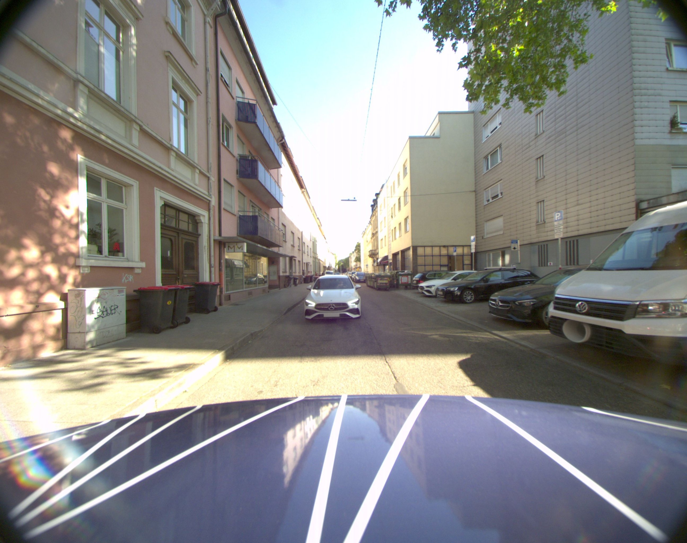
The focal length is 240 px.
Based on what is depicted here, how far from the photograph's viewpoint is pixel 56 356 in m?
4.17

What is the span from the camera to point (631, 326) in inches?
124

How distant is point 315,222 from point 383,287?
3032 centimetres

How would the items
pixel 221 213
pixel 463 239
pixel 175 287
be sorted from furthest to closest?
pixel 463 239
pixel 221 213
pixel 175 287

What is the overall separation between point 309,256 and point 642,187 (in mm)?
32573

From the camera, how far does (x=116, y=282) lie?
536cm

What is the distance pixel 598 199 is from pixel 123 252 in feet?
61.2

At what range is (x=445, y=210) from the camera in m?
22.2

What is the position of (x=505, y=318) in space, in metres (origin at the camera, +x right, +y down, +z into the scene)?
(4.19, 1.14, 6.27)

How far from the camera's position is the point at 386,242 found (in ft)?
118

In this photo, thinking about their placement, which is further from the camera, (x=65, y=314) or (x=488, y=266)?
(x=488, y=266)

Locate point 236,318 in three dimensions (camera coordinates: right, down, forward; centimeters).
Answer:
(-370, 152, 826)

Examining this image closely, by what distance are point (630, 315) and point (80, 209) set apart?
9.14 metres

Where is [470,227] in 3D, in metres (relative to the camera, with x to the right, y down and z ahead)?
(11.52, -4.31, 22.17)

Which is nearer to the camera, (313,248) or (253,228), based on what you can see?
(253,228)

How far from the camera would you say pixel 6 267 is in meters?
3.62

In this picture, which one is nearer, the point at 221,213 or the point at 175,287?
the point at 175,287

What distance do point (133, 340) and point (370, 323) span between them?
5977 mm

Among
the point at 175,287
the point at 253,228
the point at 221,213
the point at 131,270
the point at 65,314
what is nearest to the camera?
the point at 65,314

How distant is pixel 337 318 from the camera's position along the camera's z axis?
733cm

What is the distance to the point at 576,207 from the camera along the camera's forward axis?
12693 millimetres

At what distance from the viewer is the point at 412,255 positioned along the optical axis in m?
22.2

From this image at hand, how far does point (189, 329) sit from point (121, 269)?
2.14 m
